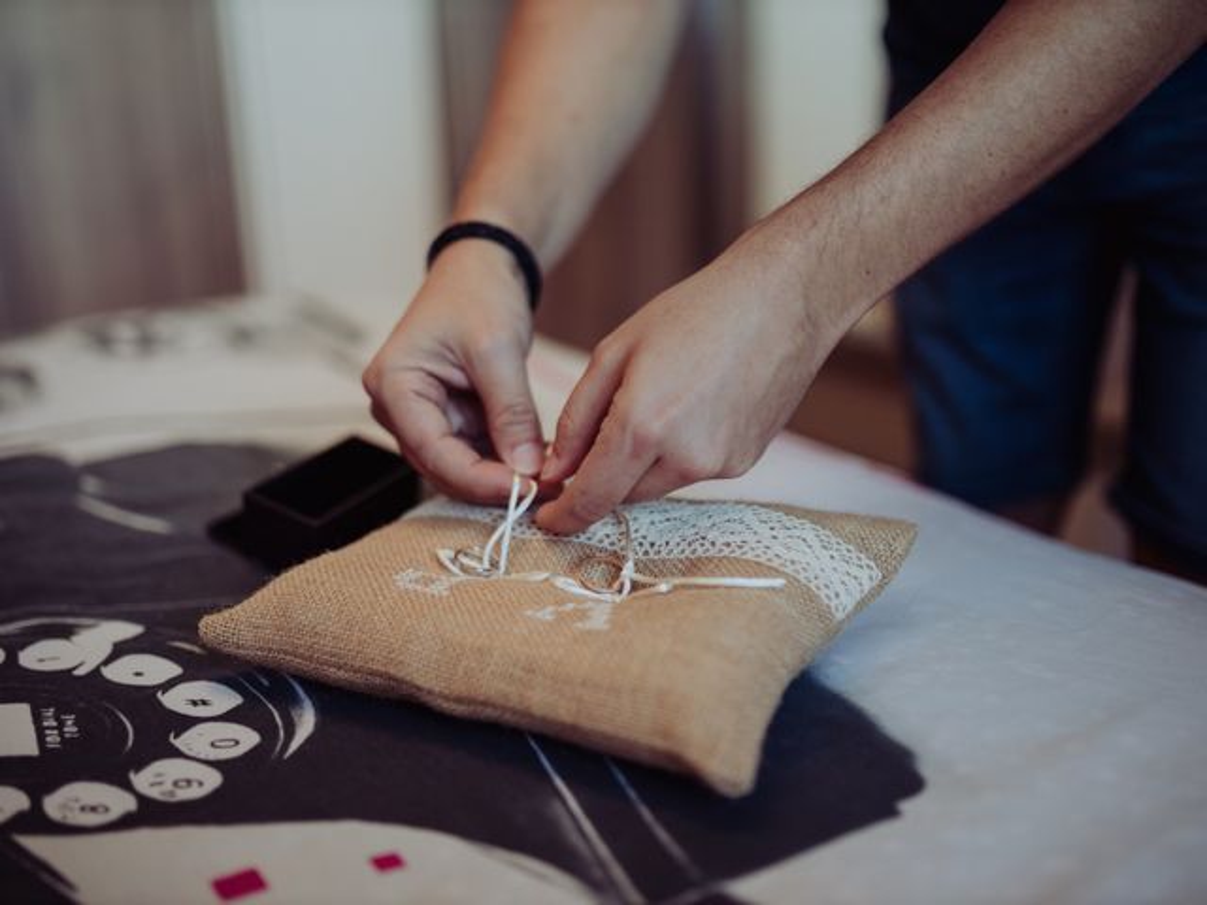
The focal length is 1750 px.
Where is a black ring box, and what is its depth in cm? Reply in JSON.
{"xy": [319, 504], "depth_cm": 70.6}
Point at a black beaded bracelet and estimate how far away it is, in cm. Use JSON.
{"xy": [500, 240], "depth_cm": 71.2}
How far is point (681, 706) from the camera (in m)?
0.506
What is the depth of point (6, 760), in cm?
54.6
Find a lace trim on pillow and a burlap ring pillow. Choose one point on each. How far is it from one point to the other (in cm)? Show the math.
Lace trim on pillow: pixel (710, 540), depth ≈ 58.9 cm
Burlap ring pillow: pixel (576, 630), depth ≈ 54.2 cm
Gap across the image ≈ 5.1 cm
Depth gap = 58.9 - 54.2 = 4.7 cm
Straight-line distance = sqrt(gap across the image^2 + depth gap^2) = sqrt(5.1^2 + 4.7^2) = 6.9 cm
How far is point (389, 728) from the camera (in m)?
0.560
